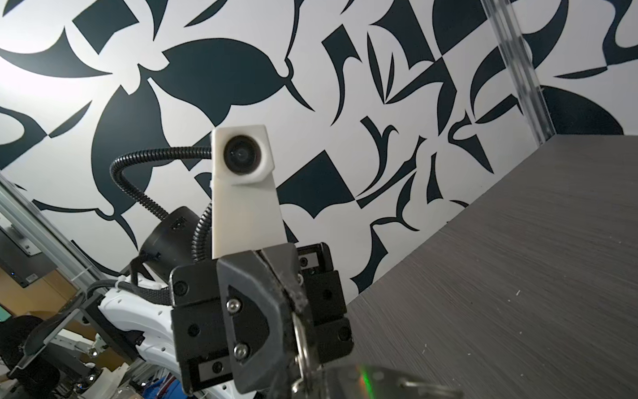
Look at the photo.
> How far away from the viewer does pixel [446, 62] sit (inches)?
27.8 inches
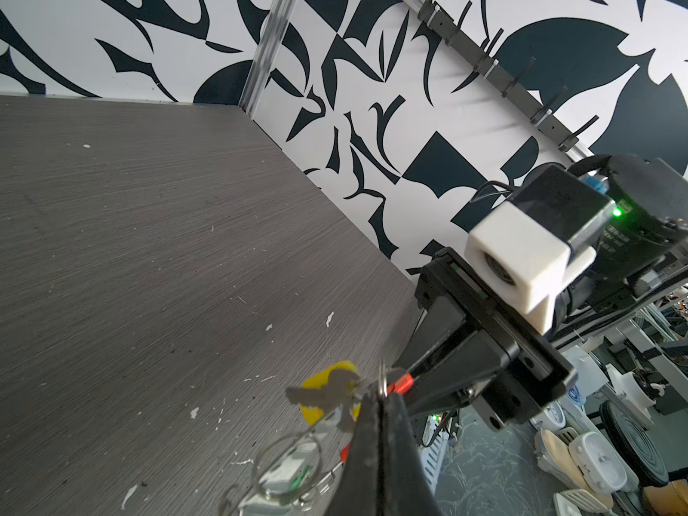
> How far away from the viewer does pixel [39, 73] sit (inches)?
20.5 inches
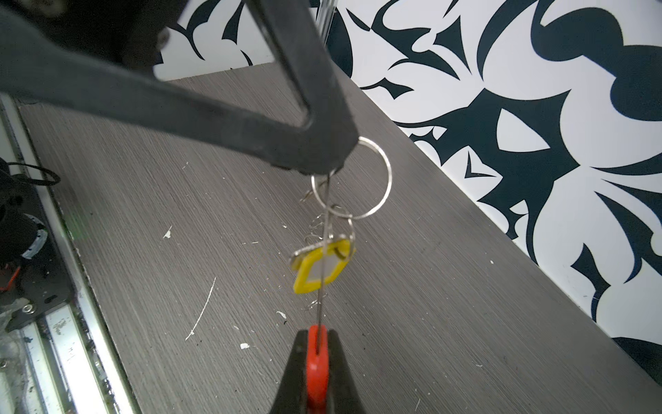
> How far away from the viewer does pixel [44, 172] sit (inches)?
13.3 inches
